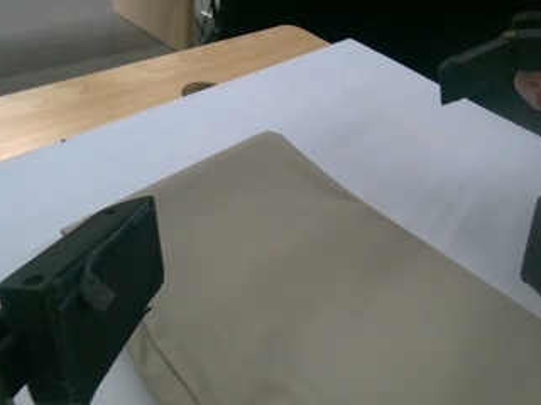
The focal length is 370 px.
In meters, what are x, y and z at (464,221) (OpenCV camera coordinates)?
(0.155, 0.016, 0.281)

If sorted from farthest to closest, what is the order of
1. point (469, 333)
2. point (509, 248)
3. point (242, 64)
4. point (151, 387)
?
point (242, 64) > point (509, 248) > point (469, 333) > point (151, 387)

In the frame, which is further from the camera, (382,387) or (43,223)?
(43,223)

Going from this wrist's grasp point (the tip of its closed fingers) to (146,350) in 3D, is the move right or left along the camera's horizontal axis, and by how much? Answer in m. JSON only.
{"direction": "left", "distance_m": 0.078}

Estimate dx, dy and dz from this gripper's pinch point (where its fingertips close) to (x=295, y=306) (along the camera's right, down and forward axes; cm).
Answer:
(-0.6, 5.7, 9.7)

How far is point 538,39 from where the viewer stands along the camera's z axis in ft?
0.579

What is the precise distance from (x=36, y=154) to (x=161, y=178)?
82mm

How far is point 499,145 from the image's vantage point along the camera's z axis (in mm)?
370

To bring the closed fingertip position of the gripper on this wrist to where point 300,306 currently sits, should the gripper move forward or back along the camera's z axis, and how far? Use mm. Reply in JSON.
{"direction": "forward", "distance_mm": 97}

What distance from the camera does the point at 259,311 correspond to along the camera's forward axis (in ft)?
0.662

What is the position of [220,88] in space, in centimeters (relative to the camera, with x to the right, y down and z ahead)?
(-4.7, -10.9, 35.6)

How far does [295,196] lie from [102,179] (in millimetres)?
130

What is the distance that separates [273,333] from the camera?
19.4 centimetres

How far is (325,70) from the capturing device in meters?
0.422

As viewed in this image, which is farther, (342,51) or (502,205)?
(342,51)

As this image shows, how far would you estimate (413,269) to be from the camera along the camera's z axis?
239mm

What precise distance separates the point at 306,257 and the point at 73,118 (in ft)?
0.756

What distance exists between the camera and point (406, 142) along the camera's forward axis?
1.129 ft

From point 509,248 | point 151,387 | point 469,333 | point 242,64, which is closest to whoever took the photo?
point 151,387

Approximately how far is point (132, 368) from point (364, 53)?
1.473ft

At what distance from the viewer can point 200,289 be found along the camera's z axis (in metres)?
0.206

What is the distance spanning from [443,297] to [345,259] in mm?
67

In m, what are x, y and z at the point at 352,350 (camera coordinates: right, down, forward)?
(0.044, 0.080, 0.194)

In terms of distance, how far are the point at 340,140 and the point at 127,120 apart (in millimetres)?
178

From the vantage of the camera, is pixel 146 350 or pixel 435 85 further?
pixel 435 85

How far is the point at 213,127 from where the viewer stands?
310 mm

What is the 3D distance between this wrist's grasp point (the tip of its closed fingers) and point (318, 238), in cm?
13.7
